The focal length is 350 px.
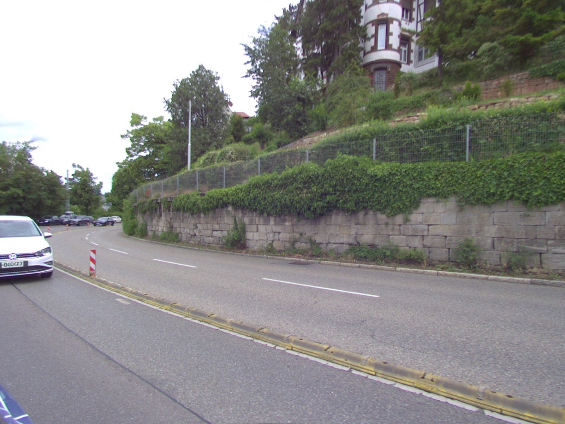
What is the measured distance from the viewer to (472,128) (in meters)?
9.41

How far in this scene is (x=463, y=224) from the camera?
29.7 feet

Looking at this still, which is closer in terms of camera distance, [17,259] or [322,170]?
[17,259]

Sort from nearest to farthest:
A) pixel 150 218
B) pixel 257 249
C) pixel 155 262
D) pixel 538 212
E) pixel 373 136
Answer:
pixel 538 212, pixel 373 136, pixel 155 262, pixel 257 249, pixel 150 218

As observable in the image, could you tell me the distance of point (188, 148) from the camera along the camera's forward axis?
1080 inches

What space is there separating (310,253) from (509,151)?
20.6ft

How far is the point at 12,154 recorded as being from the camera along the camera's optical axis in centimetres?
5384

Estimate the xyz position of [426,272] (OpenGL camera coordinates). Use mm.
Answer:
(3680, -1515, -9152)

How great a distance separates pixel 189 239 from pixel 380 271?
11.5 m

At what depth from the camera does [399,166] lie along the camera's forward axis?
1008cm

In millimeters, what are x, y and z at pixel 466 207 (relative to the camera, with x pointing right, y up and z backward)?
(4603, 100, -8987)

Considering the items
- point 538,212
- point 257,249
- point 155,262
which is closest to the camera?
point 538,212

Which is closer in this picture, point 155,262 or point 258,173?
point 155,262

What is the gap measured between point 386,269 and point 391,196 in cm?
201

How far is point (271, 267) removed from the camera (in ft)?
36.0

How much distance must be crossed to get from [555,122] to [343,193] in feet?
17.7

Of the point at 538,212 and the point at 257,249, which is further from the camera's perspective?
the point at 257,249

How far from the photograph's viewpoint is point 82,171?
2879 inches

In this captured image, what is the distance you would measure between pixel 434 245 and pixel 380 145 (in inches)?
134

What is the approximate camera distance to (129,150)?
4222cm

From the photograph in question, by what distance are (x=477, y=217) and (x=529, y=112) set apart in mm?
2797

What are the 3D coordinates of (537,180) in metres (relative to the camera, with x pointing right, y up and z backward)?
(5.69, 0.68, -8.03)

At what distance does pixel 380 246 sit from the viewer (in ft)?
34.2
